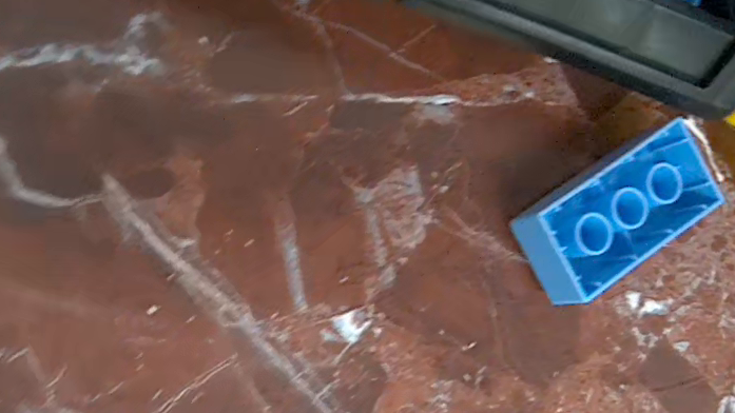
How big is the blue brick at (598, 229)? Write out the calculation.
Physical size ≈ 7.1 cm
Endpoints: (535, 270), (707, 161)
Size in the image = sqrt((707 - 535)^2 + (270 - 161)^2) = 204 px
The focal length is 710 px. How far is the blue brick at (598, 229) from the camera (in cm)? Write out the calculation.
Distance from the camera = focal length * physical size / size in the image = 710 * 7.1 / 204 = 24.7 cm
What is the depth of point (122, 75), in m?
0.228
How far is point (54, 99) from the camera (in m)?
0.224
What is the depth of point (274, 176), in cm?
23.6
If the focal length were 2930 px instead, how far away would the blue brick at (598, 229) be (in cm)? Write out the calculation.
Distance from the camera = focal length * physical size / size in the image = 2930 * 7.1 / 204 = 102.0 cm
